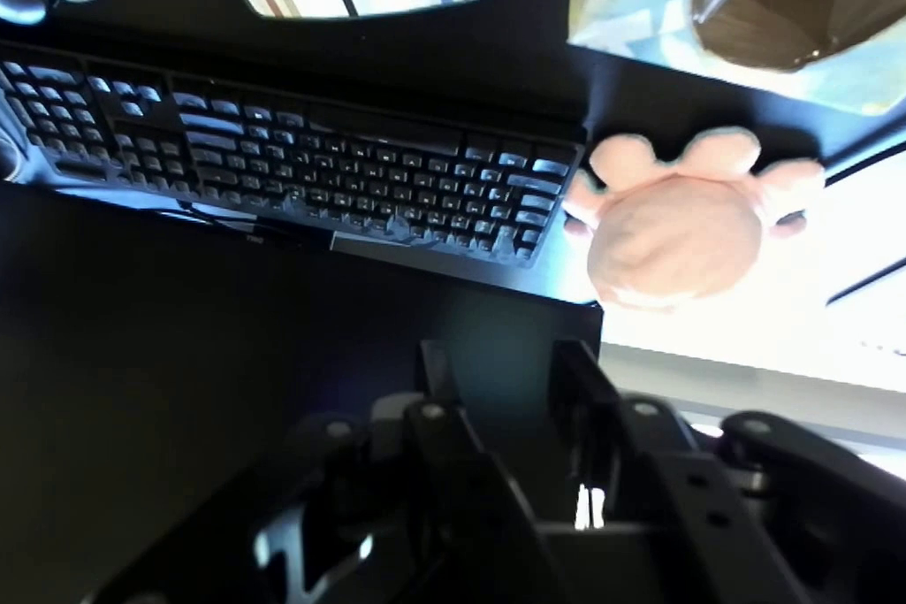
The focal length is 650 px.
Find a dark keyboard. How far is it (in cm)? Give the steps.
Pixel: (410, 178)
Opposite edges: (6, 98), (562, 196)
Apparent size = √((562 − 6)² + (196 − 98)²) = 565 px
Actual size ≈ 39.3 cm
Depth = focal length × actual size ÷ apparent size = 650 × 39.3 ÷ 565 = 45.2 cm
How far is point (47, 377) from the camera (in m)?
0.44
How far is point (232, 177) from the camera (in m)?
0.49
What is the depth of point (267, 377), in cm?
43.9
